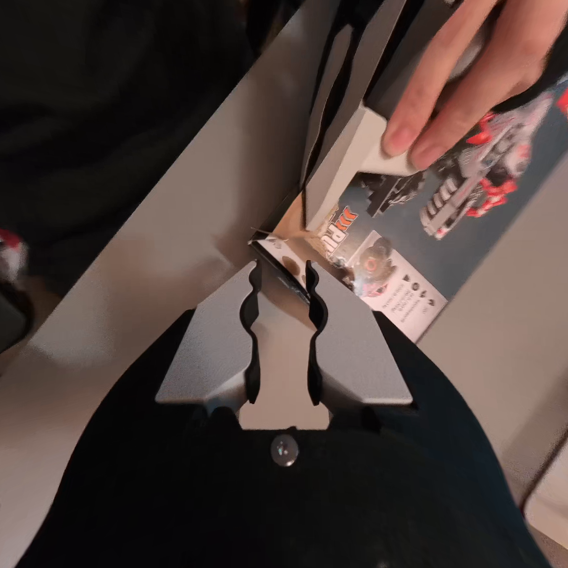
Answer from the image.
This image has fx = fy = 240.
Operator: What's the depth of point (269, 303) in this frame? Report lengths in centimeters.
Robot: about 24.7 centimeters
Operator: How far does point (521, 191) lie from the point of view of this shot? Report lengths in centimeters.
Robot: about 17.2 centimeters
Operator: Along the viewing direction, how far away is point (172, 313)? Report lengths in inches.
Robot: about 9.2 inches
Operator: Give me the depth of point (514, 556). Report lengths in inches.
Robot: about 1.6 inches
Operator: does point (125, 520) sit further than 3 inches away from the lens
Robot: nope
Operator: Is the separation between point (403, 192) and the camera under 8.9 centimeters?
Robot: nope
